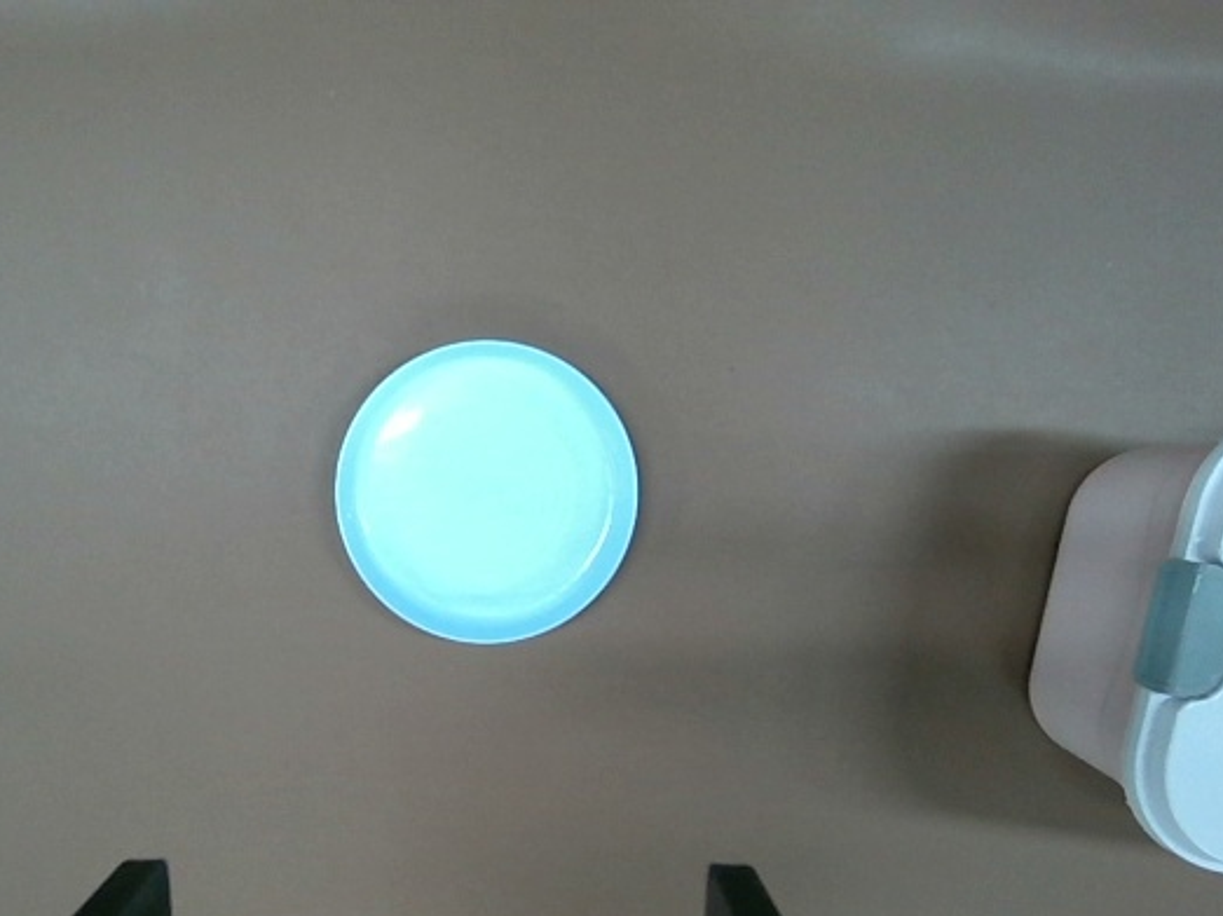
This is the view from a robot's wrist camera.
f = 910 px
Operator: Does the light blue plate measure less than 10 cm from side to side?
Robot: no
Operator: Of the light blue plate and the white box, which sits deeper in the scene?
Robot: the light blue plate
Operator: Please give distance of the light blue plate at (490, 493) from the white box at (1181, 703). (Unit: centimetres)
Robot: 38.0 cm
